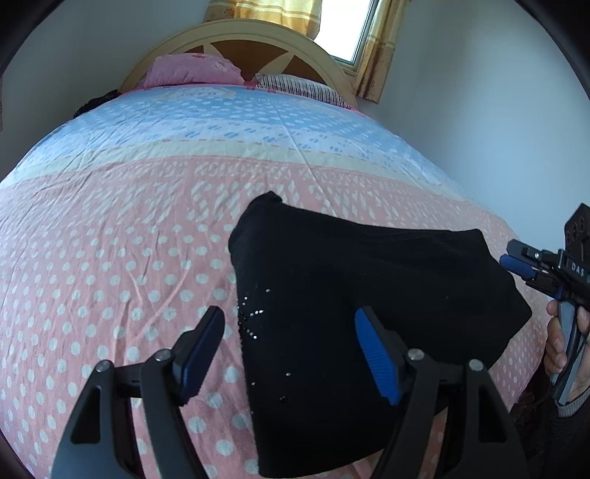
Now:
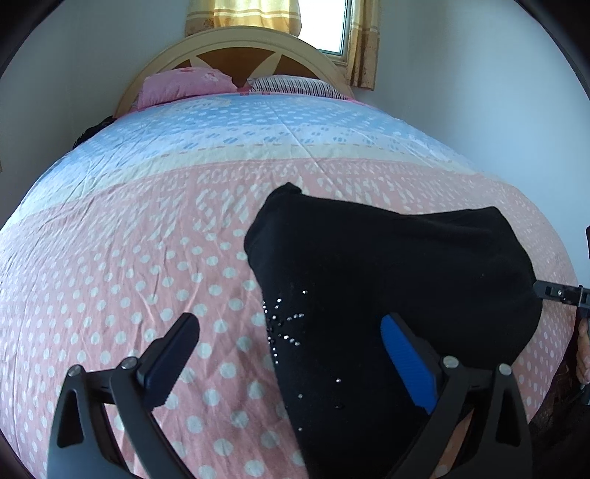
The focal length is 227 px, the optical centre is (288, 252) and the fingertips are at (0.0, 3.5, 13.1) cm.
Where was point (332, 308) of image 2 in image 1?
[306, 308]
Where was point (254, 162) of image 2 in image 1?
[251, 161]
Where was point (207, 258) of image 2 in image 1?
[197, 247]
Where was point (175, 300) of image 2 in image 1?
[163, 284]
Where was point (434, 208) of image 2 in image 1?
[416, 227]
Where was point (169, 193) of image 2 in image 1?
[166, 179]
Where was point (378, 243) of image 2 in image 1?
[356, 255]
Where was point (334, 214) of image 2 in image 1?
[312, 225]
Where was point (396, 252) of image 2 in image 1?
[371, 265]
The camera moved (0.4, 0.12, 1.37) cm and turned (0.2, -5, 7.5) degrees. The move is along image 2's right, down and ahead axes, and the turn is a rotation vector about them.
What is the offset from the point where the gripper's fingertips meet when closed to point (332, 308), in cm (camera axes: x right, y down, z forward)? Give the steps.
Match in image 1: (306, 308)
Lens distortion: small
With the camera's turn undone = (306, 308) rotated by (-0.2, 5, -7.5) degrees = (333, 305)
Shift in y = 305 − 308 = -3 px, too small to triangulate
Depth ≈ 10.3 cm
Right of the camera = (x − centre x) × depth ÷ focal length = (332 − 288) × 10.3 ÷ 227 = 2.0 cm
Down from the camera = (y − centre y) × depth ÷ focal length = (308 − 252) × 10.3 ÷ 227 = 2.5 cm
Offset = (right, down, depth) − fingertips = (2.0, 2.5, 10.3) − (0.0, 3.5, 13.1) = (2.0, -1.0, -2.8) cm
If I closed now, would that point be between the fingertips? maybe
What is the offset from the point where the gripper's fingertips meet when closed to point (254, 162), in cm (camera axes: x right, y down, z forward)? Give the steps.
Match in image 1: (251, 161)
Lens distortion: small
With the camera's turn undone = (251, 161) rotated by (-0.2, 5, -7.5) degrees = (260, 167)
Shift in x = 260 − 254 = 6 px, too small to triangulate
Depth ≈ 31.1 cm
Right of the camera ≈ -4.9 cm
Down from the camera ≈ -13.2 cm
Offset = (right, down, depth) − fingertips = (-4.9, -13.2, 31.1) − (0.0, 3.5, 13.1) = (-4.9, -16.7, 18.0) cm
If I closed now, would that point be between the fingertips? no
